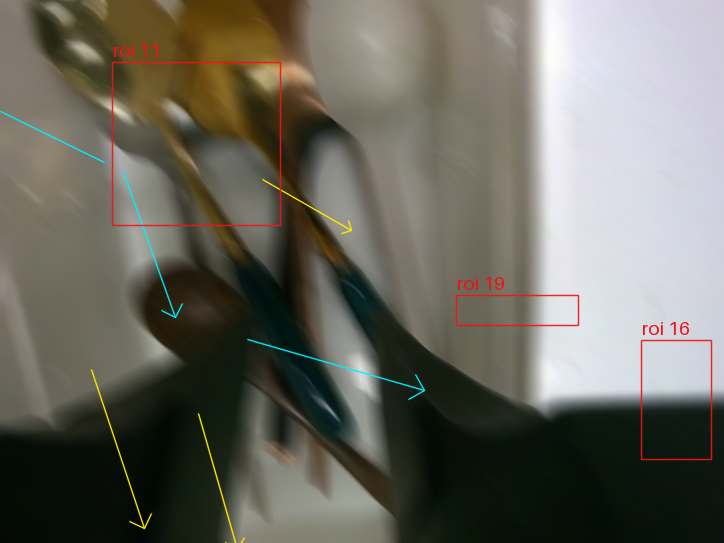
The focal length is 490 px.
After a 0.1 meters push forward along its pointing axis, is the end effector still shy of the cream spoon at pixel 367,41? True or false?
false
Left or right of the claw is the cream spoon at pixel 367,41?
right
